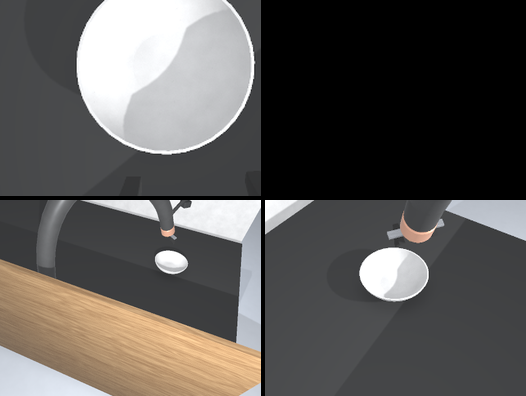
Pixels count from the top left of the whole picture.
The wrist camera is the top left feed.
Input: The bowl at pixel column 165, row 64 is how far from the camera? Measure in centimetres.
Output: Somewhere near 31.4 centimetres.
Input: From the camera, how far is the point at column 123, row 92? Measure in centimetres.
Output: I'd estimate 31.6 centimetres.
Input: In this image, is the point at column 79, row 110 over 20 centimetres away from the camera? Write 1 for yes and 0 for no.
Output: 1
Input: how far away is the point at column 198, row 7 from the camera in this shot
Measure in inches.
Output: That's 11.4 inches.
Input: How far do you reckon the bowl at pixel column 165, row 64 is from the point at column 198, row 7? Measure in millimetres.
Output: Around 69 millimetres.
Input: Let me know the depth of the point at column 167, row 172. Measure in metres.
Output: 0.328 metres, roughly.
